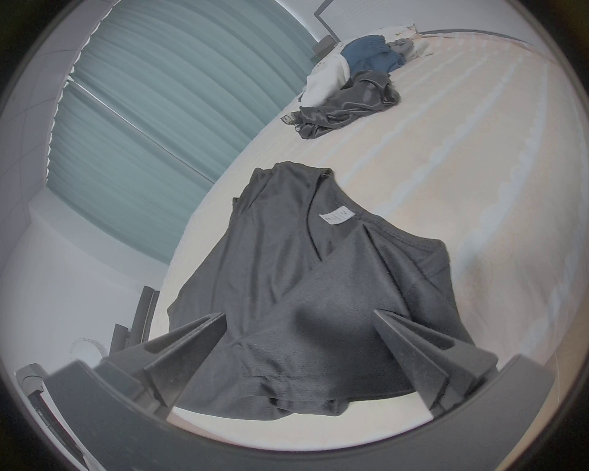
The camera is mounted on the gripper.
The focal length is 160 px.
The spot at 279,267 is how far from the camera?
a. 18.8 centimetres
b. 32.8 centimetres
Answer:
a.
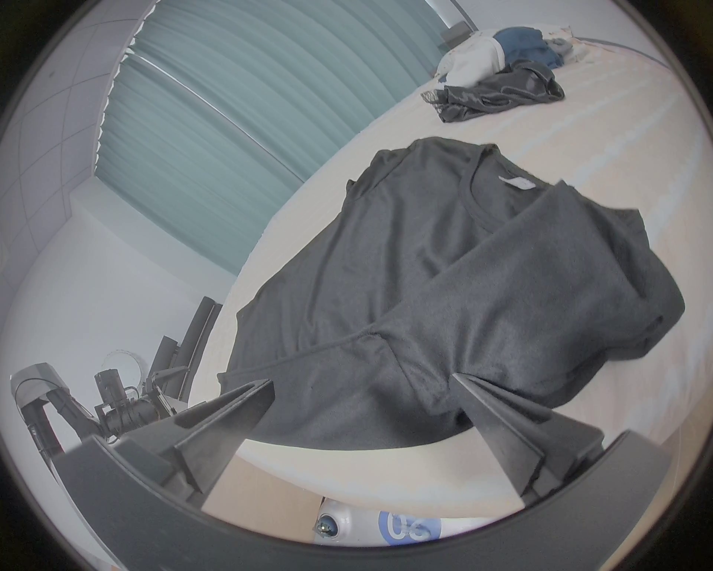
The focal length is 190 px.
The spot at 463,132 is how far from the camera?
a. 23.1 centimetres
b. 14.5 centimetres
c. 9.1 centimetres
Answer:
a.
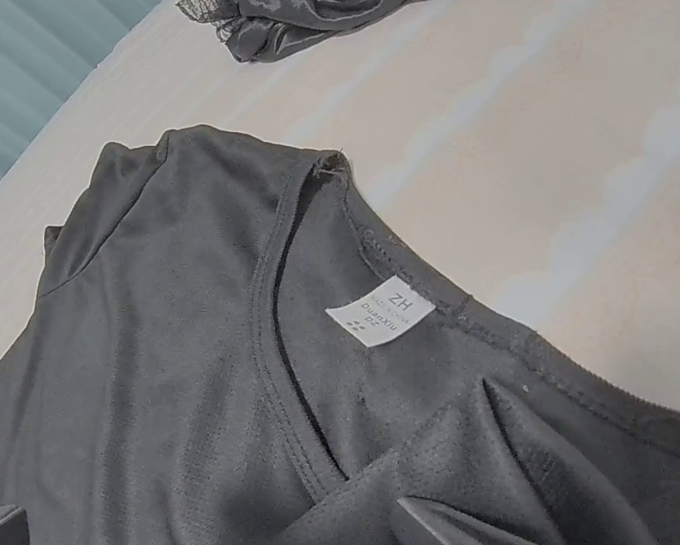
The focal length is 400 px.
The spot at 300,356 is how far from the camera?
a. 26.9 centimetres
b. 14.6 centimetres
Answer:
b.
